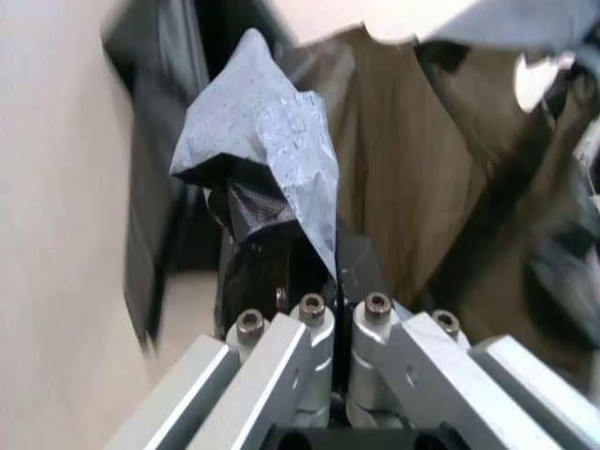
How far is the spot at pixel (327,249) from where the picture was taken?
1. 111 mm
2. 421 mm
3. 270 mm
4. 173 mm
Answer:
1.
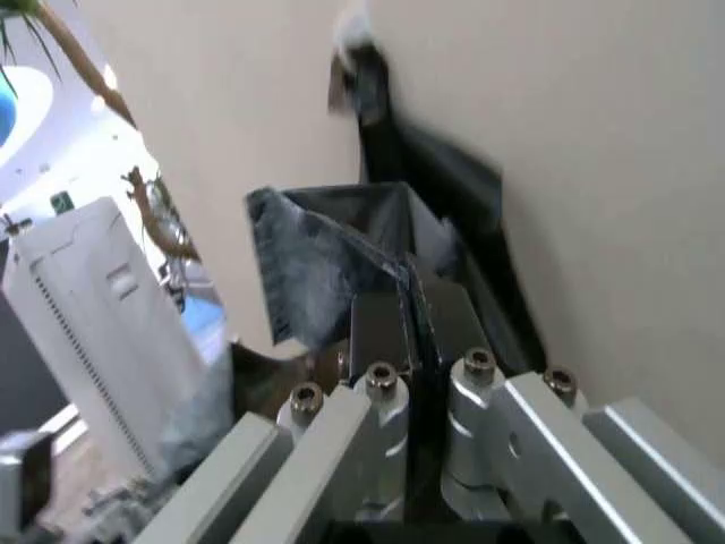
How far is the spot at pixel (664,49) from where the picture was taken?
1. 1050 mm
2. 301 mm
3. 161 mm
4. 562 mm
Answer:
2.
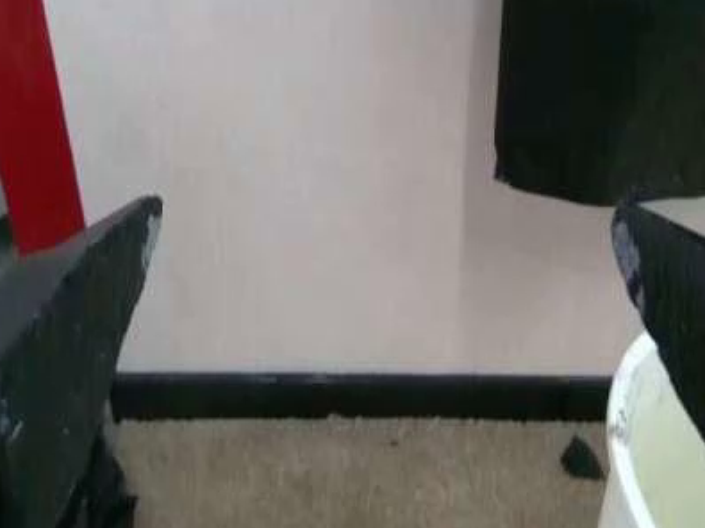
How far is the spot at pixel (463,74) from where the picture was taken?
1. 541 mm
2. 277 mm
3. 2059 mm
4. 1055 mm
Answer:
1.
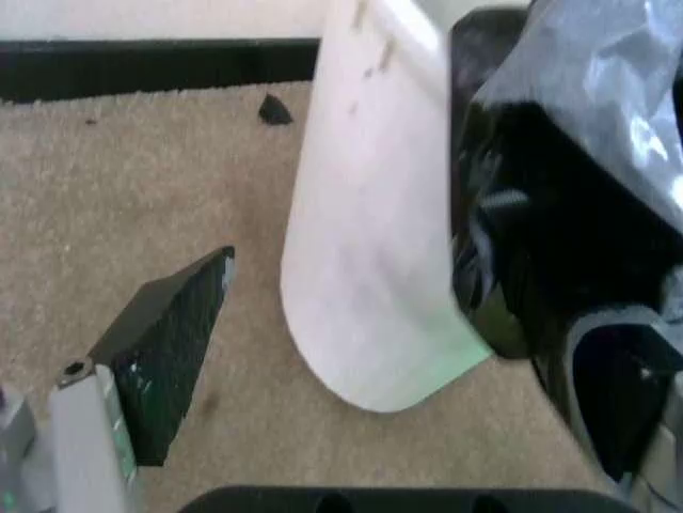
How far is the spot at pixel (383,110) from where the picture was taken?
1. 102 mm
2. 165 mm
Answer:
2.
